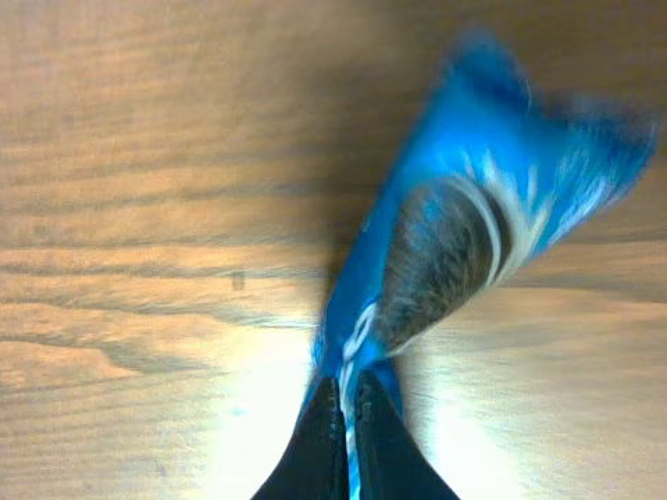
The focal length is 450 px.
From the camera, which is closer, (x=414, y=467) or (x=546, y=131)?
(x=414, y=467)

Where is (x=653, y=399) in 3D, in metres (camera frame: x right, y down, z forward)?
(0.107, 0.050, 0.149)

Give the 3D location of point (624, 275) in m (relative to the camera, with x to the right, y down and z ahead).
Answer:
(0.097, 0.009, 0.148)

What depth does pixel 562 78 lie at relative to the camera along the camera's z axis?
0.486 feet

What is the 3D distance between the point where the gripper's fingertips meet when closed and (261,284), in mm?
75

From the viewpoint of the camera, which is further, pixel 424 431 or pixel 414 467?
pixel 424 431

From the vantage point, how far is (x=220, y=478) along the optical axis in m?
0.17

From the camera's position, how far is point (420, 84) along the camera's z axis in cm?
15.3

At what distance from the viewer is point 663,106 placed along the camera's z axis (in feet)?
0.48

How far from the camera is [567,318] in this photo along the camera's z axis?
0.15 metres

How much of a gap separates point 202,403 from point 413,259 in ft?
0.31

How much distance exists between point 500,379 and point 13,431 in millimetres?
185

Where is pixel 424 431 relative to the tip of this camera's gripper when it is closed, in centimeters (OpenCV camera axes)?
(3.1, 2.9, 6.2)

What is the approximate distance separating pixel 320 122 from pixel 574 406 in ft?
0.43

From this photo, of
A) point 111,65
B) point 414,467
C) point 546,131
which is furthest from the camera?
point 111,65

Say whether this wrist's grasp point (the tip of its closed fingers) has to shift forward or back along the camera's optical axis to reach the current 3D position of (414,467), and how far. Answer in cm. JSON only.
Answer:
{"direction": "back", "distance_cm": 3.5}

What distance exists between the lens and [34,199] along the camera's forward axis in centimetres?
17.0

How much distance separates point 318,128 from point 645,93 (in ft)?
0.35

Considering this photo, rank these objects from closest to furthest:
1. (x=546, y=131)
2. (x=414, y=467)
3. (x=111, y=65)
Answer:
(x=414, y=467), (x=546, y=131), (x=111, y=65)

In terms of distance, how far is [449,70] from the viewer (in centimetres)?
14.7

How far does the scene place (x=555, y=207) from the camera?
144 millimetres

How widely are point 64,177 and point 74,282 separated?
40 millimetres

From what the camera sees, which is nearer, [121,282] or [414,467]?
[414,467]

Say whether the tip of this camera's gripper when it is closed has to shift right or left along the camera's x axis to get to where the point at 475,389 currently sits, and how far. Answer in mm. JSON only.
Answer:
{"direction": "right", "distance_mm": 49}

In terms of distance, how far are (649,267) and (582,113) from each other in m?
0.06

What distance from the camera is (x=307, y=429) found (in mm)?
71

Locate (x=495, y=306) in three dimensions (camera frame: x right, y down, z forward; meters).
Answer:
(0.055, 0.019, 0.153)
